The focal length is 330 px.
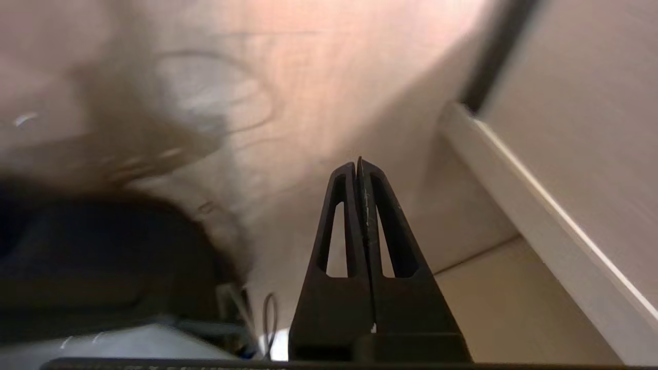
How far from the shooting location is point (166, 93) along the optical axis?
39.8 cm

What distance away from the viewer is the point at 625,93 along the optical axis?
33.2 cm

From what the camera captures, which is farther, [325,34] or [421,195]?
[421,195]

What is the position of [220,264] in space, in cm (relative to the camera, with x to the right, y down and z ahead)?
(-22.8, 17.2, 70.7)

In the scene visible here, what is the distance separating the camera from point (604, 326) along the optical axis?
0.38 metres

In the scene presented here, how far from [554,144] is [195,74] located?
17.70 inches

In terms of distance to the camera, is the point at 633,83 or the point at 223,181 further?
the point at 223,181

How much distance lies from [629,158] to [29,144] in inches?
26.30

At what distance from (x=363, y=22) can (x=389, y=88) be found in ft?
0.39

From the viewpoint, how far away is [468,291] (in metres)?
1.17

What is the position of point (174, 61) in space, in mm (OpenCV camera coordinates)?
(-173, -138, 373)

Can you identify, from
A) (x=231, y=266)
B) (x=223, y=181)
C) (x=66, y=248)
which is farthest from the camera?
(x=231, y=266)

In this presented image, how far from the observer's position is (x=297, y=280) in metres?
0.89

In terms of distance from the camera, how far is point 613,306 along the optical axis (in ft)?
1.20

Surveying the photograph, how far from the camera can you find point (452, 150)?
68.1 cm

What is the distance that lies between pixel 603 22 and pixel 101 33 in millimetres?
515

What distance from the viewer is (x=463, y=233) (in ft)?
3.31

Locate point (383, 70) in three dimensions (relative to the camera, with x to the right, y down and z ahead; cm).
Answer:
(7.9, -16.3, 47.5)

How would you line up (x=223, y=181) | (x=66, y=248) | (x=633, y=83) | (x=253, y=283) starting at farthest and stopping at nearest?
1. (x=253, y=283)
2. (x=223, y=181)
3. (x=66, y=248)
4. (x=633, y=83)

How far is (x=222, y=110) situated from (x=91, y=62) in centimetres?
14.6

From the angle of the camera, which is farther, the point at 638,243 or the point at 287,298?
the point at 287,298

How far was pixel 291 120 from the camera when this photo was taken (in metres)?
0.49

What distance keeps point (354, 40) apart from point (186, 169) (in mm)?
300
